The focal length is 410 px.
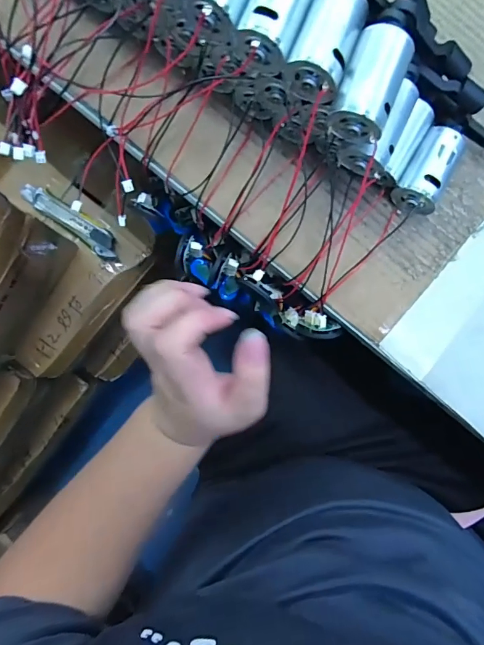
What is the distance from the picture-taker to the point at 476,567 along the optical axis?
31.6cm

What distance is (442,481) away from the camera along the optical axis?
454 mm

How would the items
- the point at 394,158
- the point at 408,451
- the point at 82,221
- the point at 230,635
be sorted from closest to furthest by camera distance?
the point at 230,635 < the point at 394,158 < the point at 408,451 < the point at 82,221

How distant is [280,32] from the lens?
0.23 meters

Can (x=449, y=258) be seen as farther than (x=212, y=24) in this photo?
Yes

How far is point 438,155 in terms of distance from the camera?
292 millimetres

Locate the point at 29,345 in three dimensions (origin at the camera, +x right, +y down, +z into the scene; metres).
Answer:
(-0.289, 0.029, 0.575)

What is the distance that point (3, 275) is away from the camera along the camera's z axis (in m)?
0.42

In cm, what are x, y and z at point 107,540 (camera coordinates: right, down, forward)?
(-9.7, 15.8, 31.2)

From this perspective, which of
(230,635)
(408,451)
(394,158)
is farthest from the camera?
(408,451)

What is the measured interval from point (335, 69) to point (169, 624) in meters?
0.34

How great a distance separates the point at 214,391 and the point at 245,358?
3.3cm

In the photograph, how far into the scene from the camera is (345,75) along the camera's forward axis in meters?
0.24

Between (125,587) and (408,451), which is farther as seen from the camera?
(408,451)

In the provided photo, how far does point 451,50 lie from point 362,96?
0.09m

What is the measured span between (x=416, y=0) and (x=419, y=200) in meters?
0.12

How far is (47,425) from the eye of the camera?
74.1 cm

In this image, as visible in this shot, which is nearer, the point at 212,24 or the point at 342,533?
the point at 212,24

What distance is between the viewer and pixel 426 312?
0.33 meters

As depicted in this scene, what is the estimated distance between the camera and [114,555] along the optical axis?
309mm

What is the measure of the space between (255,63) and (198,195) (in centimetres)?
10.3

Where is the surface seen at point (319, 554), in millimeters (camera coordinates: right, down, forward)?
(54, 161, 291)

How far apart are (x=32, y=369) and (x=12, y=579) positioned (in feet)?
1.07
